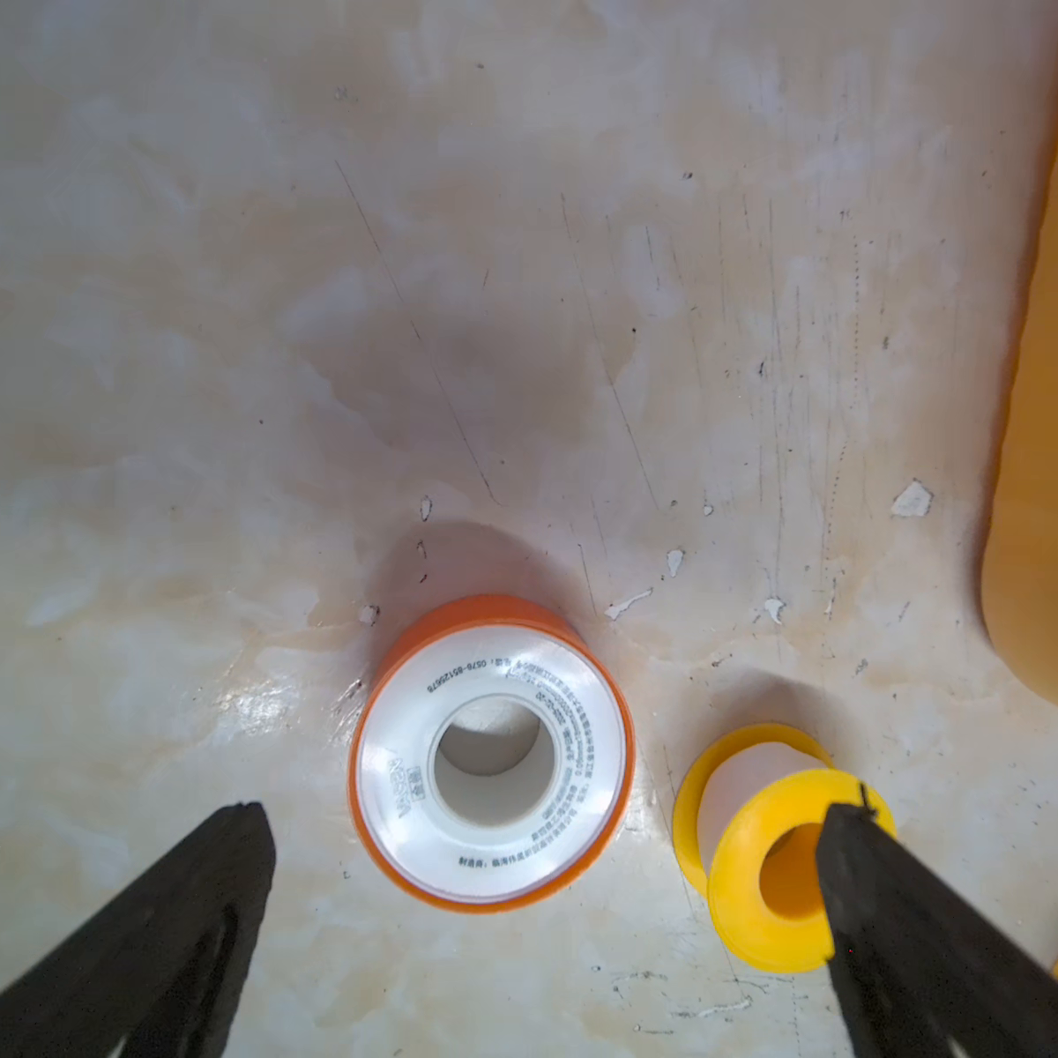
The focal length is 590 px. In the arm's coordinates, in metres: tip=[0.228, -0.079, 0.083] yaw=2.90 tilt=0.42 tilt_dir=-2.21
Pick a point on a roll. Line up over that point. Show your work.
Roll: at (490, 769)
Spot straight below the gripper: (494, 715)
Error right in the image ≈ 0.001 m
Error up in the image ≈ -0.024 m
Image right, in the arm's axes = (cos(yaw), sin(yaw)) = (cos(2.90), sin(2.90)) = (-0.971, 0.239)
Image up, in the arm's axes = (-sin(yaw), cos(yaw)) = (-0.239, -0.971)
Move = error right × image right + error up × image up = 0.001 × (-0.971, 0.239) + (-0.024) × (-0.239, -0.971) = (0.005, 0.024) m
Target = tip + move = (0.228, -0.079) + (0.005, 0.024) = (0.233, -0.055) m
Distance to move = √(0.005² + 0.024²) = 0.025 m
Lined up already (within 0.02 m)? 0.025 ≥ 0.02, so no
